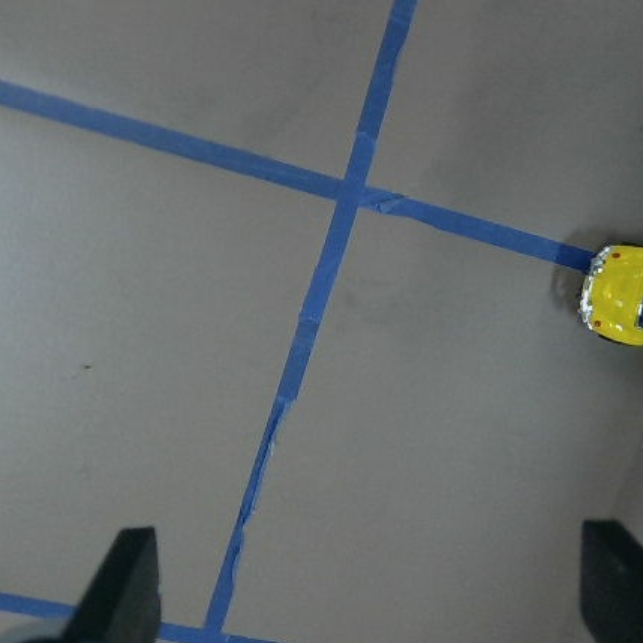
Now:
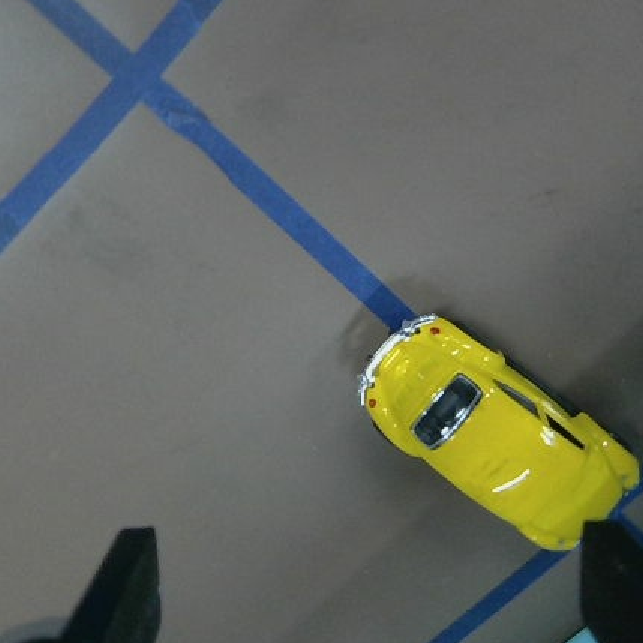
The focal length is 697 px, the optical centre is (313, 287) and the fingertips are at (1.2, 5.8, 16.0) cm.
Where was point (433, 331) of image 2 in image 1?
[615, 256]
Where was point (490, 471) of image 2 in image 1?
out of view
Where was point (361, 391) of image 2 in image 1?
[586, 320]
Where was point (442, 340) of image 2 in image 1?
[624, 259]
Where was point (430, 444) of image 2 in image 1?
out of view
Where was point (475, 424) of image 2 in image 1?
out of view
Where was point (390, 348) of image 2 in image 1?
[592, 282]
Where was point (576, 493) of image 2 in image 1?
out of view
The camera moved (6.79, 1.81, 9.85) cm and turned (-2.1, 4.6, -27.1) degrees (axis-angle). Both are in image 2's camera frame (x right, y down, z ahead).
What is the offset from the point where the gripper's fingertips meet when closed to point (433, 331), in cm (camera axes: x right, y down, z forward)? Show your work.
Match in image 1: (615, 256)
Lens distortion: small
With the camera's turn undone = (615, 256) rotated by (2.1, -4.6, 27.1) degrees = (540, 357)
Disparity in x = 540 - 433 = 107 px
Pixels from centre = 540 - 313 = 227 px
Depth = (focal length × move right - pixels from centre × move ahead) / disparity = (697 × 6.79 - 227 × 9.85) / 107 = (4732.63 - 2235.95) / 107 = 2496.68 / 107 = 23.3 cm
Right of the camera = (x - centre x) × depth / focal length = (433 - 313) × 23.3 / 697 = 4.0 cm
Down from the camera = (y - centre y) × depth / focal length = (331 - 287) × 23.3 / 697 = 1.5 cm
From the fingertips = (right, down, depth) - fingertips = (4.0, 1.5, 23.3) - (1.2, 5.8, 16.0) = (2.8, -4.3, 7.3) cm
Would closing now pinch that exact spot? no
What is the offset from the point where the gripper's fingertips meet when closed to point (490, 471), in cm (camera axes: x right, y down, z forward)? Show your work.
Match in image 1: out of view, so can't triangulate
Depth ≈ 22.7 cm
Right of the camera = (x - centre x) × depth / focal length = (490 - 313) × 22.7 / 697 = 5.8 cm
Down from the camera = (y - centre y) × depth / focal length = (471 - 287) × 22.7 / 697 = 6.0 cm
From the fingertips = (right, down, depth) - fingertips = (5.8, 6.0, 22.7) - (1.2, 5.8, 16.0) = (4.6, 0.2, 6.7) cm
Would closing now pinch that exact spot? no
